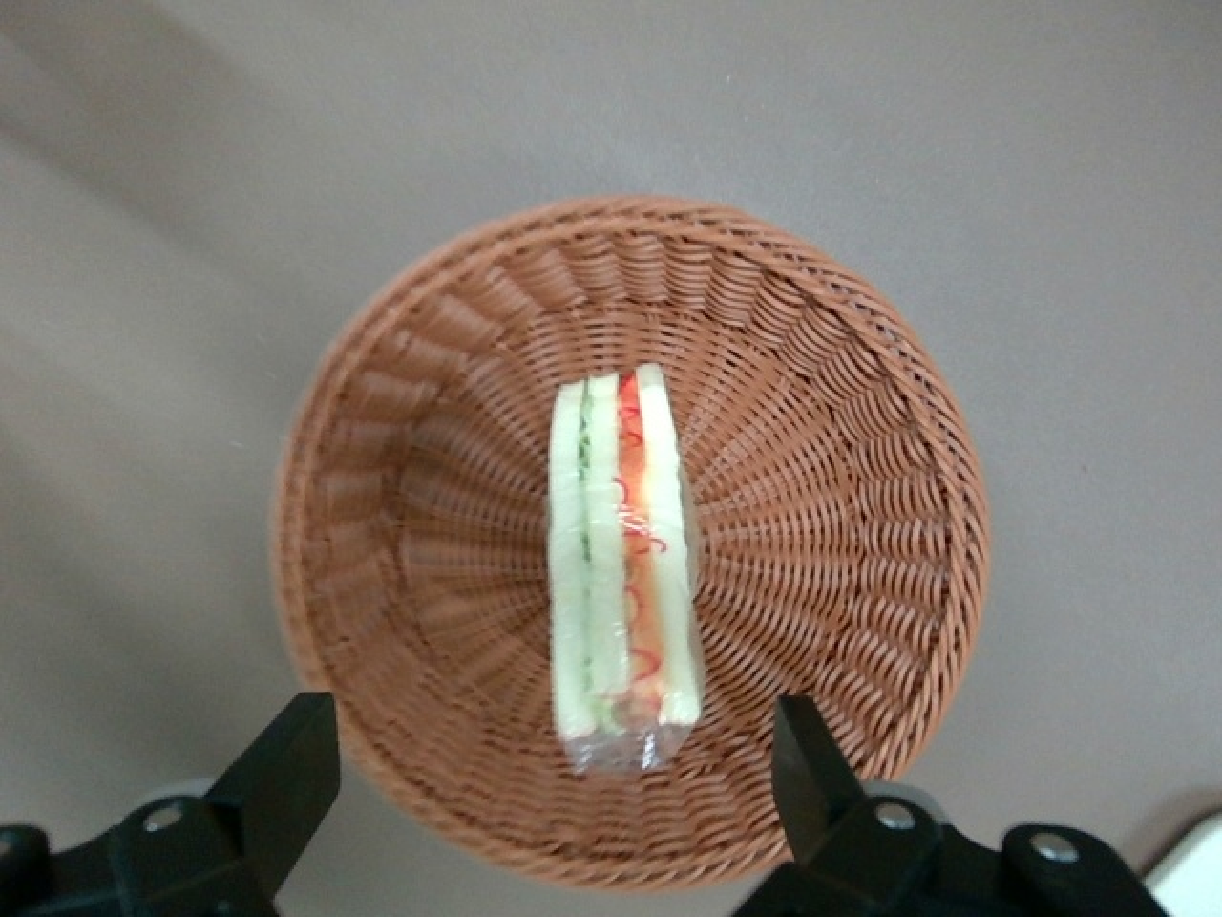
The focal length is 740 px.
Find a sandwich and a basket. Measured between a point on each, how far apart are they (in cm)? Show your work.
Sandwich: at (621, 574), depth ≈ 24.9 cm
Basket: at (842, 440), depth ≈ 33.6 cm
Difference across the image ≈ 11.2 cm
Depth difference = 33.6 − 24.9 = 8.7 cm
Straight-line distance = √(difference across the image² + depth difference²) = √(11.2² + 8.7²) = 14.2 cm
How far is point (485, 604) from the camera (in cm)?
34.8
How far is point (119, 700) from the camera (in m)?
0.38
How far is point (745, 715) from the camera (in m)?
0.35
